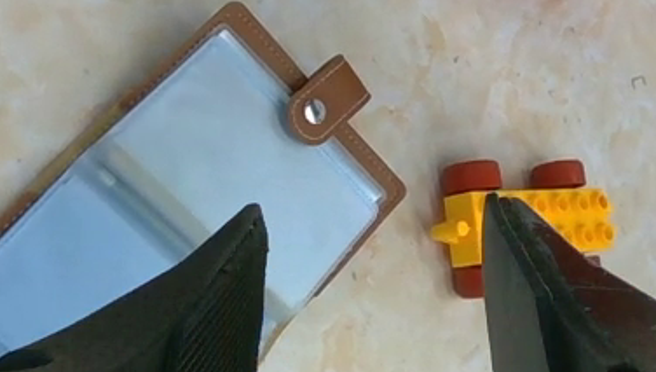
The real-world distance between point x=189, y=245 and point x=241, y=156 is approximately 0.036 m.
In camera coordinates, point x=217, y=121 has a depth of 0.273 m.
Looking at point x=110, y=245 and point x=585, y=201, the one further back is point x=585, y=201.
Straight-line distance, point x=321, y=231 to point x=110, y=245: 0.076 m.
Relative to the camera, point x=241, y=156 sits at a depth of 0.277 m.
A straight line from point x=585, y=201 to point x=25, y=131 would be 0.256 m long.
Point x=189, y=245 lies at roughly 0.273 m from the camera.
